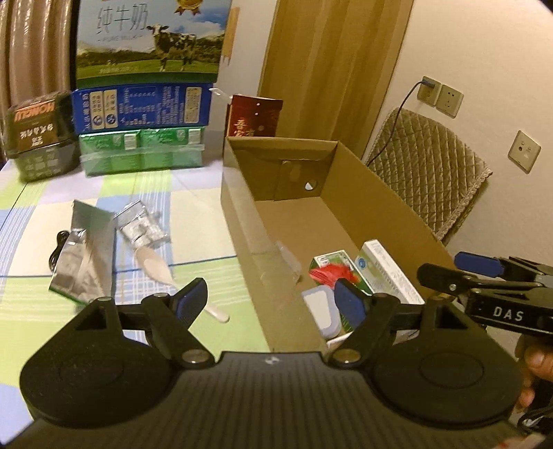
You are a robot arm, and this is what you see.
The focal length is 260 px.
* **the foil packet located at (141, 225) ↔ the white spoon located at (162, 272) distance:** 8 centimetres.
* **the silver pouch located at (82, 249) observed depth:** 25 centimetres.
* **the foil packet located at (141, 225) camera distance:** 35 centimetres.
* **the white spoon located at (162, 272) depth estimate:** 32 centimetres.
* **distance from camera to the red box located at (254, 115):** 47 centimetres.
